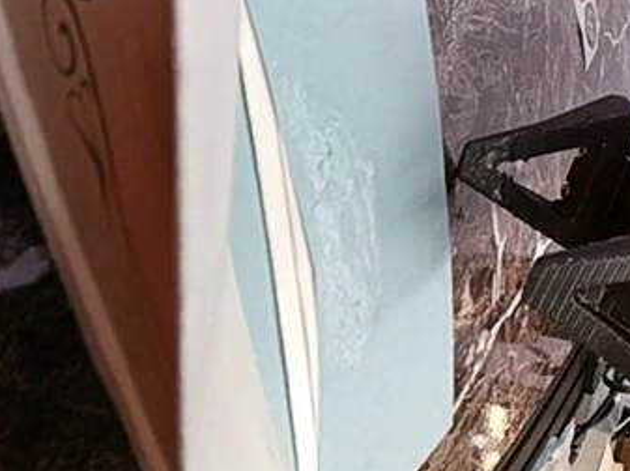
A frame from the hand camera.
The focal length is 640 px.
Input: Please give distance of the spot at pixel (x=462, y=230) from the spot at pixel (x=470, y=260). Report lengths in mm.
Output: Measured point to point, the spot at pixel (x=462, y=230) and the spot at pixel (x=470, y=260) are 17 mm apart.
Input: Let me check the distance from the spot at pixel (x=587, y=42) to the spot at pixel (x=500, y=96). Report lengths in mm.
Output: As the crow flies, the spot at pixel (x=587, y=42) to the spot at pixel (x=500, y=96) is 191 mm.
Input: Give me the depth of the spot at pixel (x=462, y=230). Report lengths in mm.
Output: Relative to the camera, the spot at pixel (x=462, y=230) sits at a depth of 246 mm.
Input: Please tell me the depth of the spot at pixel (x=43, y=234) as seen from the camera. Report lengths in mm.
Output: The spot at pixel (x=43, y=234) has a depth from the camera of 102 mm.
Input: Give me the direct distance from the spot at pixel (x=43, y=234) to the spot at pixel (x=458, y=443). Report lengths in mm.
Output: The distance separating the spot at pixel (x=43, y=234) and the spot at pixel (x=458, y=443) is roughly 232 mm.
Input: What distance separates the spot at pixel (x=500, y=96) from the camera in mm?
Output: In this image, the depth of the spot at pixel (x=500, y=96) is roughly 269 mm.
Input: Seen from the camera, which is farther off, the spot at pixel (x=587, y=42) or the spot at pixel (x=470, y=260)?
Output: Measured from the camera, the farther of the spot at pixel (x=587, y=42) and the spot at pixel (x=470, y=260) is the spot at pixel (x=587, y=42).
